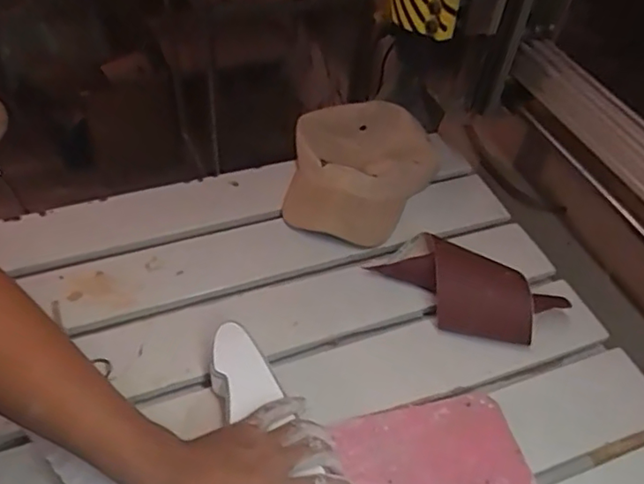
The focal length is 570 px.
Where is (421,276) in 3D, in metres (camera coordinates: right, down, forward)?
(0.117, 0.040, 0.675)

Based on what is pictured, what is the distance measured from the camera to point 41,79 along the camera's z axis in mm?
1718

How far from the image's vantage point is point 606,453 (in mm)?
586

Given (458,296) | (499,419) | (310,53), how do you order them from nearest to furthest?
1. (499,419)
2. (458,296)
3. (310,53)

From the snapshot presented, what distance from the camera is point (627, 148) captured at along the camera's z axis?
1.872 ft

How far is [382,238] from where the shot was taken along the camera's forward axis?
2.396ft

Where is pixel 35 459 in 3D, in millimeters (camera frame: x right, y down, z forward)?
(-266, 202, 532)

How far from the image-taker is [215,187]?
790mm

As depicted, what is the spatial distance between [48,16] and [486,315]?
5.231 feet

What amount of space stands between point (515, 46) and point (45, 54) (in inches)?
59.14

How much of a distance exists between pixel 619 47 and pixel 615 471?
0.83 meters

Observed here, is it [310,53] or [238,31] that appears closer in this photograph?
[238,31]

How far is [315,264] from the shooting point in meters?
0.71

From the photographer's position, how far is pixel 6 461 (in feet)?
1.74

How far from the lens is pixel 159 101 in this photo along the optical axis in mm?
1786

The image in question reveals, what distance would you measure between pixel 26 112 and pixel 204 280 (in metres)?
1.38

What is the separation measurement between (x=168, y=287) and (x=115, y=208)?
153 mm

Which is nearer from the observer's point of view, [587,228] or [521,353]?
[521,353]

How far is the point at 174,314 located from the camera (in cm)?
64.6

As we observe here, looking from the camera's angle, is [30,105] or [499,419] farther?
[30,105]

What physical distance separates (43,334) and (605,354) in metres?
0.58

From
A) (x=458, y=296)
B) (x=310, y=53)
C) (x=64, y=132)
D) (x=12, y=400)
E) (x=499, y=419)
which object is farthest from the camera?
(x=64, y=132)

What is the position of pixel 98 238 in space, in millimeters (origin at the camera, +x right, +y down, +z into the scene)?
(-279, -4, 715)
